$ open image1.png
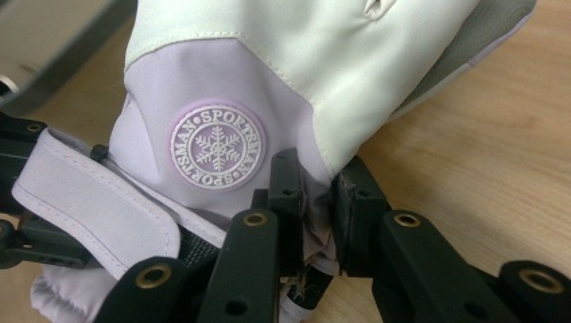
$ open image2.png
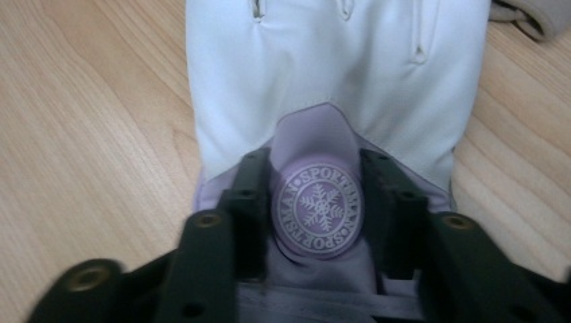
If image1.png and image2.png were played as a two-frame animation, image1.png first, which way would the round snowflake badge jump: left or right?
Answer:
Right.
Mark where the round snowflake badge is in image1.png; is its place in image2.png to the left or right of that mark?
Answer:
Right.
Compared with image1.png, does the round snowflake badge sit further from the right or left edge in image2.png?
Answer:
Left.
